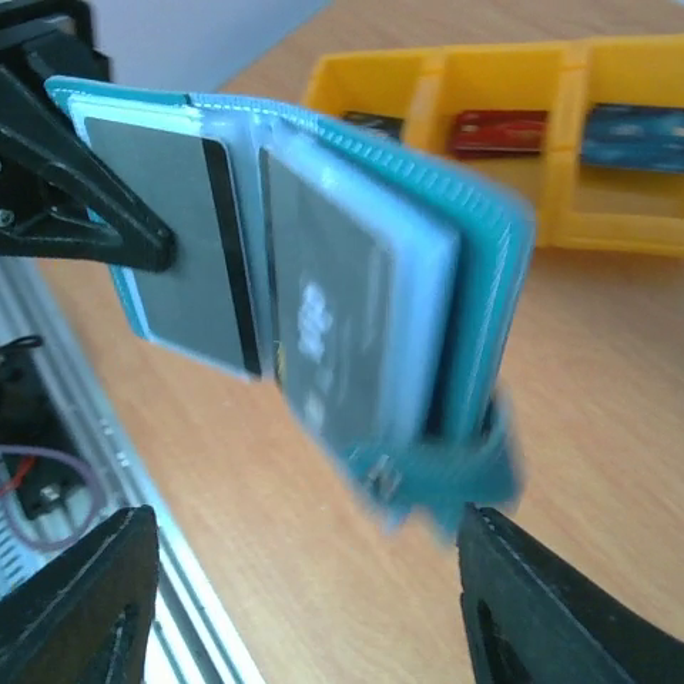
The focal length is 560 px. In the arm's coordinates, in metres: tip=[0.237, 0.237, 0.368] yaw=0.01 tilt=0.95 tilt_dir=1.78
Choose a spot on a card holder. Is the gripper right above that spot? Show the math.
Card holder: pixel (354, 264)
Spot straight below the gripper: (440, 602)
Offset right in the image ≈ 0.009 m (measured parallel to the ground, though from here the point appears left of the landing spot)
Offset up in the image ≈ 0.058 m
Image right, in the arm's axes = (cos(yaw), sin(yaw)) = (cos(0.01), sin(0.01)) = (1.000, 0.010)
Image up, in the arm's axes = (-sin(yaw), cos(yaw)) = (-0.010, 1.000)
Move = offset right · image right + offset up · image up = 0.009 · (1.000, 0.010) + 0.058 · (-0.010, 1.000) = (0.008, 0.058) m
New position = tip + move = (0.237, 0.237) + (0.008, 0.058) = (0.245, 0.295) m
Length of the move = √(0.008² + 0.058²) = 0.059 m
Lined up (within 0.02 m)? 0.059 ≥ 0.02, so no
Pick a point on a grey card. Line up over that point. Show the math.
Grey card: pixel (195, 305)
Spot straight below the gripper: (440, 602)
Offset right in the image ≈ -0.053 m
Offset up in the image ≈ 0.083 m
Image right, in the arm's axes = (cos(yaw), sin(yaw)) = (cos(0.01), sin(0.01)) = (1.000, 0.010)
Image up, in the arm's axes = (-sin(yaw), cos(yaw)) = (-0.010, 1.000)
Move = offset right · image right + offset up · image up = -0.053 · (1.000, 0.010) + 0.083 · (-0.010, 1.000) = (-0.054, 0.082) m
New position = tip + move = (0.237, 0.237) + (-0.054, 0.082) = (0.183, 0.319) m
Length of the move = √((-0.054)² + 0.082²) = 0.098 m
Lined up already (within 0.02 m)? 0.098 ≥ 0.02, so no
